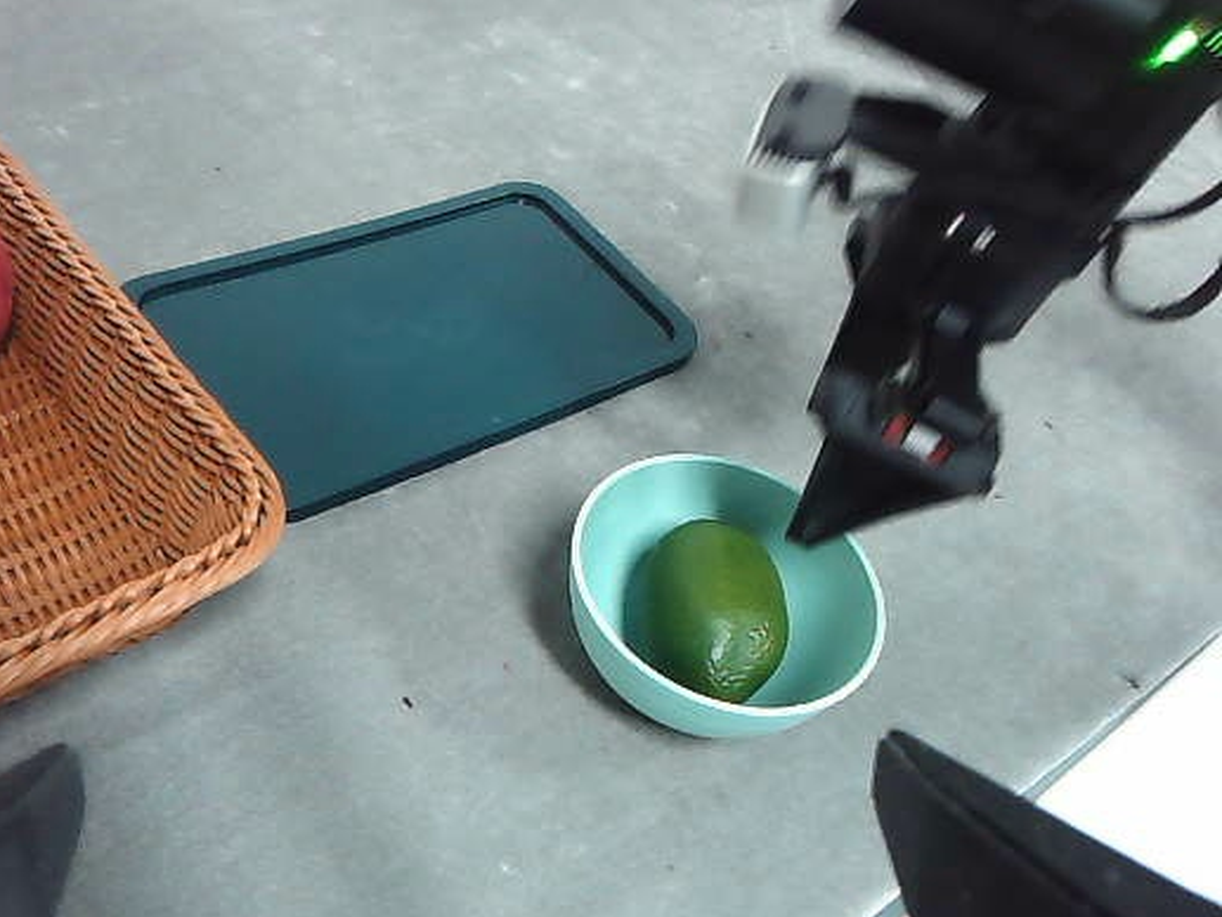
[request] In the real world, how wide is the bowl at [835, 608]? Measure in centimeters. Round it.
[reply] roughly 12cm
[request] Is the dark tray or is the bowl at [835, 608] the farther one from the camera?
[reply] The dark tray, I'd say.
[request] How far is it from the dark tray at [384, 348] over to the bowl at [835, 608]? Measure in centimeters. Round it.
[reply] 25cm or so.
